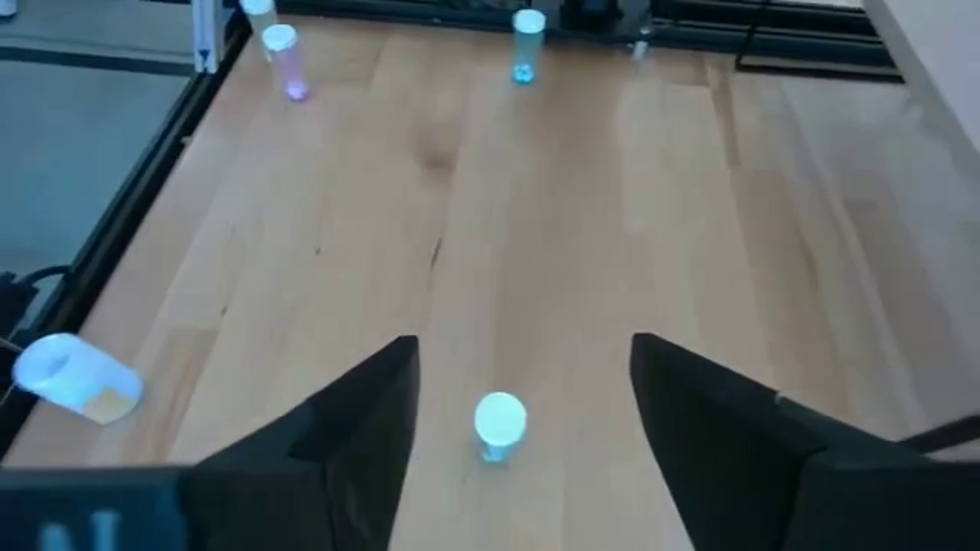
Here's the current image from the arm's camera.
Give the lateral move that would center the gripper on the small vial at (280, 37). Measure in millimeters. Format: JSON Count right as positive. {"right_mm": -189}
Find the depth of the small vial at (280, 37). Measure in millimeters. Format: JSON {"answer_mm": 418}
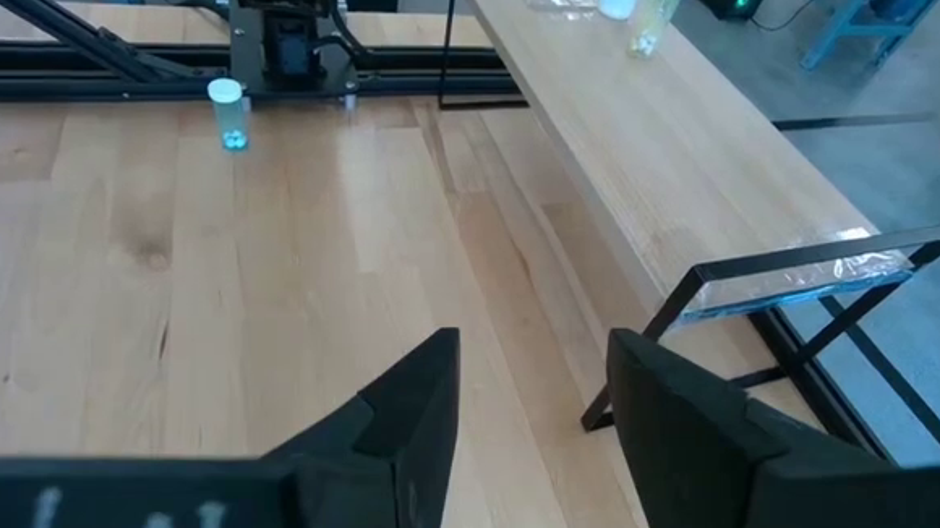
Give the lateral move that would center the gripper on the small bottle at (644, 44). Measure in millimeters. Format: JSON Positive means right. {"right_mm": 129}
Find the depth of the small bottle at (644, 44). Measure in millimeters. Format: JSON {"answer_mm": 457}
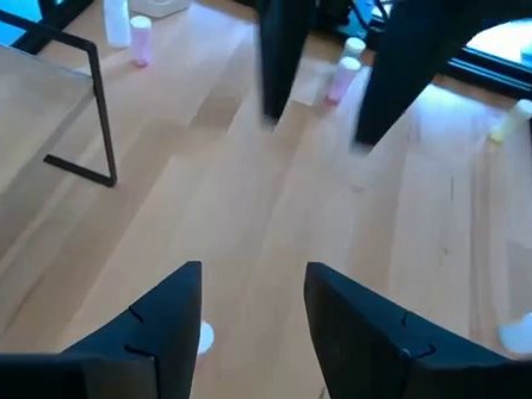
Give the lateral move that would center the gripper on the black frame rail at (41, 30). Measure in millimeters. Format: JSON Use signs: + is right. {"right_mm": -145}
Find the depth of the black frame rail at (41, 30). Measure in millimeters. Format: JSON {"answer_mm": 291}
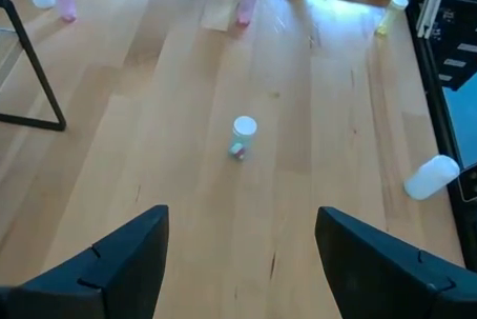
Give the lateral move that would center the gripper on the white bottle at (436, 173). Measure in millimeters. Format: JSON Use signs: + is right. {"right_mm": 254}
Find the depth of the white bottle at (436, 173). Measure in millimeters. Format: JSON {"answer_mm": 398}
